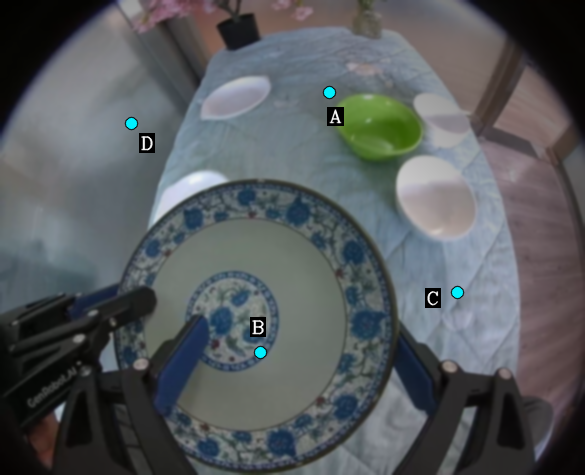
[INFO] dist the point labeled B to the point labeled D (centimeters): 86.8
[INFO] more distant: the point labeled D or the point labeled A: point labeled D
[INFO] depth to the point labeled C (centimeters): 21.8
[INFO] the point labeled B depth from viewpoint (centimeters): 11.4
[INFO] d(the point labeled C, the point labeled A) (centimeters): 38.8
